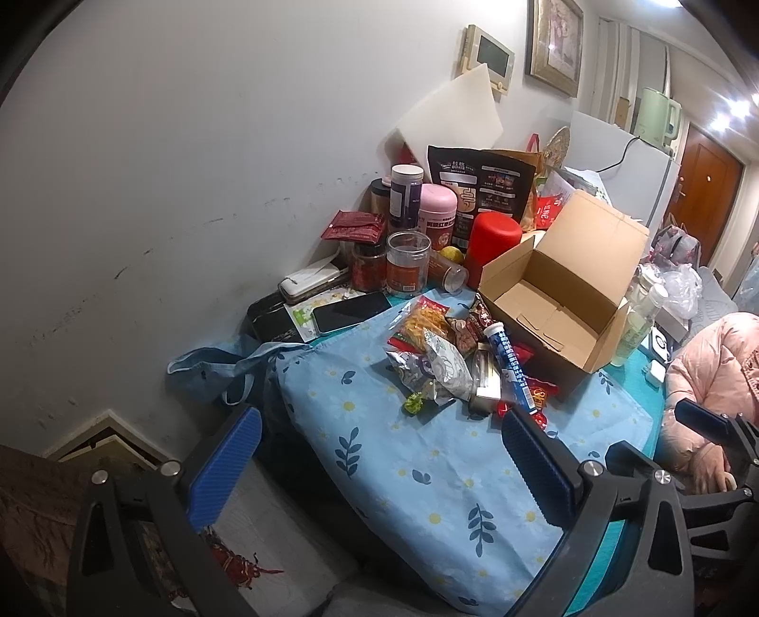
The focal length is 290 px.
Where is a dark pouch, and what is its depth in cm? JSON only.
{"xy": [479, 181], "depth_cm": 56.6}
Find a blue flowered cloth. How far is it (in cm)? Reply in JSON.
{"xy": [426, 474], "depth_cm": 33.8}
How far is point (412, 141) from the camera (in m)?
0.54
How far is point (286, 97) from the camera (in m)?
0.36
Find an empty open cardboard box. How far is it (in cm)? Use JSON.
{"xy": [559, 303], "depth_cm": 56.5}
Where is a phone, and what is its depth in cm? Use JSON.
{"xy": [351, 310], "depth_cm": 54.3}
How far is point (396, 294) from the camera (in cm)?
57.2
